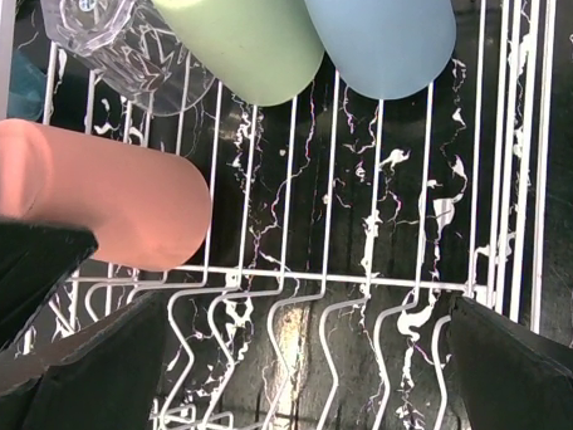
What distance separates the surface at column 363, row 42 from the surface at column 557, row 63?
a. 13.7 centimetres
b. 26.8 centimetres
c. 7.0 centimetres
a
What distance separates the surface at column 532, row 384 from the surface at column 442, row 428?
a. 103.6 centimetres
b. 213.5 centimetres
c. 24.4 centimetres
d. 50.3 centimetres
c
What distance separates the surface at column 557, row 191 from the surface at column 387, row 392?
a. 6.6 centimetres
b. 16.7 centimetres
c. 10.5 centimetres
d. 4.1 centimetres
b
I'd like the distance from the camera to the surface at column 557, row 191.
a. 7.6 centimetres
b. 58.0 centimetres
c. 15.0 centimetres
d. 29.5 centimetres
d
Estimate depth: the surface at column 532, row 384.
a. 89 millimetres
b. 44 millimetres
a
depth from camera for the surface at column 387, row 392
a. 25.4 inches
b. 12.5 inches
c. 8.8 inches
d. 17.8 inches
b
